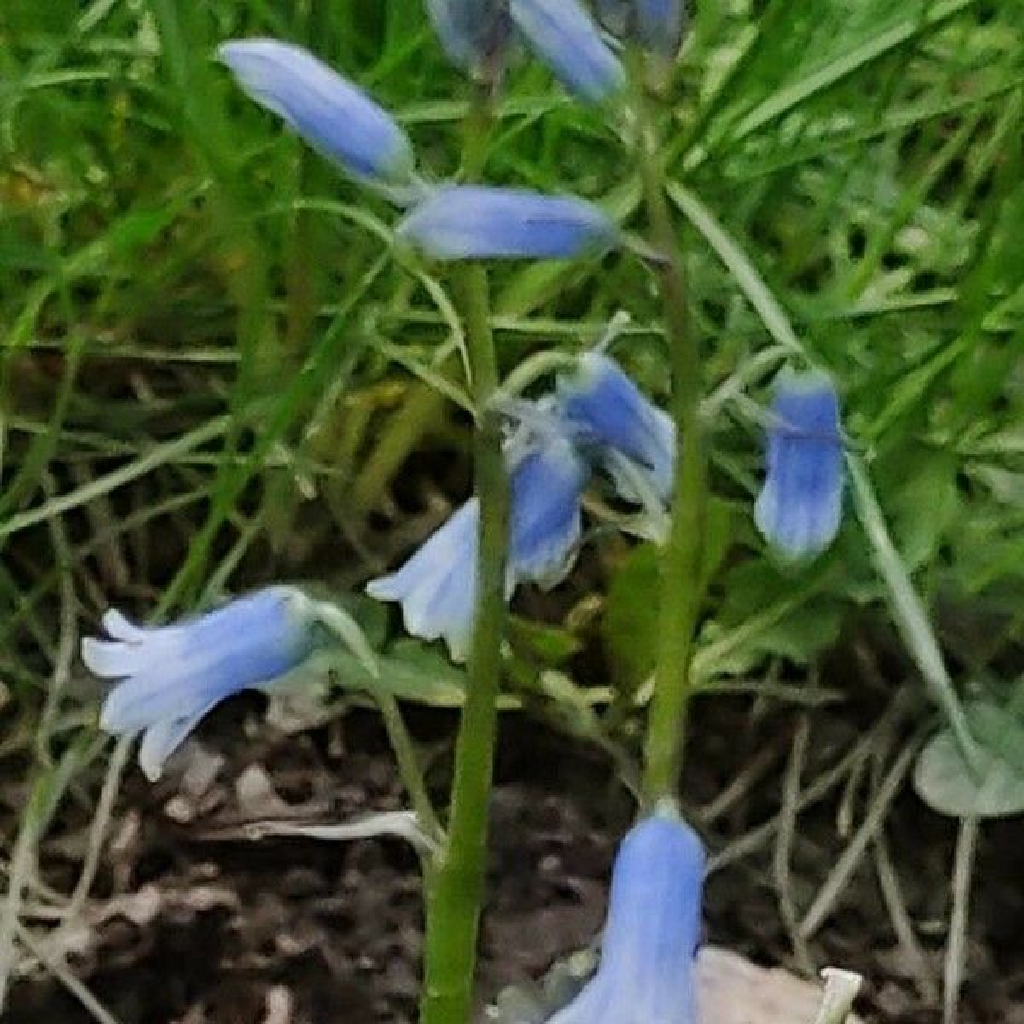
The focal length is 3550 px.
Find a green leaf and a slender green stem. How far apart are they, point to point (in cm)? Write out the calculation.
Green leaf: at (632, 616), depth ~ 37.3 cm
Slender green stem: at (685, 483), depth ~ 26.2 cm
Offset across the image ~ 1.3 cm
Depth offset = 37.3 - 26.2 = 11.1 cm
Distance = sqrt(offset across the image**2 + depth offset**2) = sqrt(1.3**2 + 11.1**2) = 11.2 cm
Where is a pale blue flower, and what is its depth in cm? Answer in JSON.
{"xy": [202, 663], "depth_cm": 27.5}
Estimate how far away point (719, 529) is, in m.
0.370
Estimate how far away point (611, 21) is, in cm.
26.3
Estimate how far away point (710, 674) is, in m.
0.369
